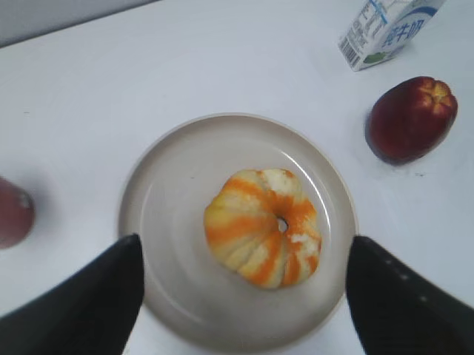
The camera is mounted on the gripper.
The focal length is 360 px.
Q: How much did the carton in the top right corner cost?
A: The photo doesn't show a price for the carton, so I can't tell what it cost.
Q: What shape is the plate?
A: The plate is round.
Q: Determine the lateral and vertical displacement of the end effector required to align it with the milk carton at (386, 28) in the gripper's frame. (in millimeters)
A: 150 millimeters to the right, 75 millimeters up
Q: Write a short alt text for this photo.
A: A robot gripper hovers over a plate of food on a white table, with a dark red fruit and a carton nearby.
